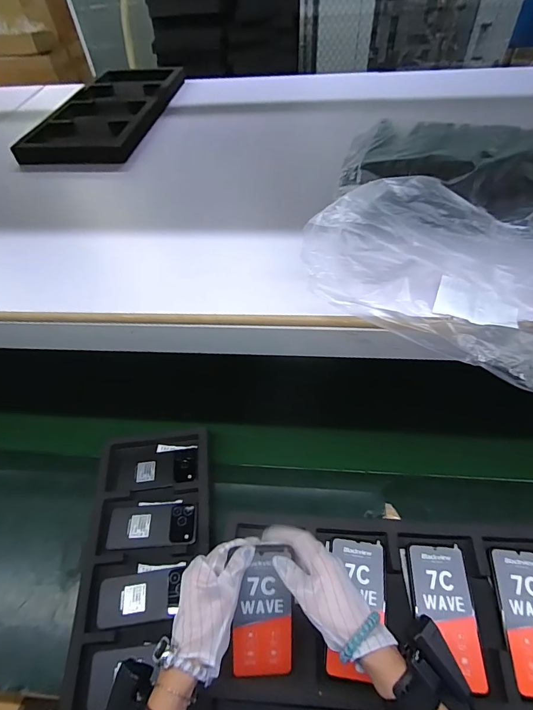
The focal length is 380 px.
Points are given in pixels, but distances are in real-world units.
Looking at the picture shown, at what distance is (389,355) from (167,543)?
506mm

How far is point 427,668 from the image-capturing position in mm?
343

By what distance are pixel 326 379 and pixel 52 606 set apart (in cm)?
69.3

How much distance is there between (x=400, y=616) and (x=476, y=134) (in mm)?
673

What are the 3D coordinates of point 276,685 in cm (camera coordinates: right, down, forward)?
(1.2, 41.1, 43.6)

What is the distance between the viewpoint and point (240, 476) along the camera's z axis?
750 mm

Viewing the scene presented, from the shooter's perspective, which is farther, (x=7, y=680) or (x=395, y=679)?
(x=7, y=680)

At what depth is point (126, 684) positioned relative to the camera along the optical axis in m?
0.36

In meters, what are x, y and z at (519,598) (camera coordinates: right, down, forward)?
(0.335, 0.324, 0.472)

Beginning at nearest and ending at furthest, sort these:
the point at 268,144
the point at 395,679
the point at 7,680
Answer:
the point at 395,679 → the point at 7,680 → the point at 268,144

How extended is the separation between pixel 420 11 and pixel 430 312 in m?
2.06

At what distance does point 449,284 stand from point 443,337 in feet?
0.30

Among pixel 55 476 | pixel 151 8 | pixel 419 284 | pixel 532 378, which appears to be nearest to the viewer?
pixel 532 378

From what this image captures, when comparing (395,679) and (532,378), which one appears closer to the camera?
(395,679)

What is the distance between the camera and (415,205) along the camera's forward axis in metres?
0.41

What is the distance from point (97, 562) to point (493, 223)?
0.78 m

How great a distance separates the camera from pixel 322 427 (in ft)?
2.98

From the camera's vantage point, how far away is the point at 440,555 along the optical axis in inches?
19.98

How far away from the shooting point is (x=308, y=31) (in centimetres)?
136.0

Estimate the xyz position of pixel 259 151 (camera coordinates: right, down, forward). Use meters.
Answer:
(-0.015, -0.483, 0.952)

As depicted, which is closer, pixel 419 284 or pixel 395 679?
pixel 395 679

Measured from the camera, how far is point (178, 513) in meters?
0.69

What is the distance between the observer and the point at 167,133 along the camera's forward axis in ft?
2.93
